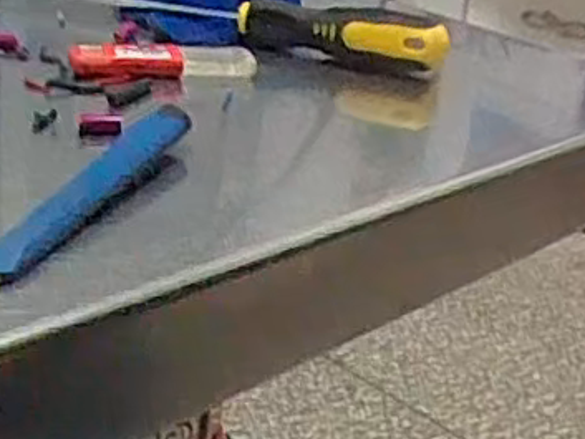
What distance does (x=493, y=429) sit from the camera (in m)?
1.389

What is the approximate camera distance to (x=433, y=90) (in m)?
0.511

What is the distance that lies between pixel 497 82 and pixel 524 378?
3.518 ft

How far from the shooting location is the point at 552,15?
207.2 cm

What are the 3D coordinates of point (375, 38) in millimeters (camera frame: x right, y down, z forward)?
(41, -90, 497)

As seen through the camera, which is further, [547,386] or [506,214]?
[547,386]

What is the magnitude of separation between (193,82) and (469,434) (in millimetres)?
1017

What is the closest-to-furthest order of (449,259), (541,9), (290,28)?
(449,259) → (290,28) → (541,9)

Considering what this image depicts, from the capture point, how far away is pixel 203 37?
0.529m

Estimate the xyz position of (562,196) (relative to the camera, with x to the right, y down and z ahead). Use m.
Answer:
(0.119, -0.010, 0.443)

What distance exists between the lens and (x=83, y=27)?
0.540 meters

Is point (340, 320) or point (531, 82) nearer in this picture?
point (340, 320)

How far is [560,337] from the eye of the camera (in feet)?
5.389

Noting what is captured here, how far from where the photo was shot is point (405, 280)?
0.379 meters

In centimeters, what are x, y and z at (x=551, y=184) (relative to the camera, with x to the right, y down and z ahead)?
(11.2, -1.5, 43.5)

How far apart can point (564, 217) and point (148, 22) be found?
0.237 metres

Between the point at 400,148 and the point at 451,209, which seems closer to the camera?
the point at 451,209

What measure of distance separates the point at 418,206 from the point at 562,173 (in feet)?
0.334

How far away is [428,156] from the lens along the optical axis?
1.805 ft

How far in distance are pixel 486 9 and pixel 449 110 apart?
1.646 meters

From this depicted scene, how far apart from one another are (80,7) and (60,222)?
0.914 feet

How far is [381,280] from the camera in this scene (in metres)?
0.369

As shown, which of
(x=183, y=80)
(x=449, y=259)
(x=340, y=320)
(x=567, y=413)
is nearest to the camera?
(x=340, y=320)
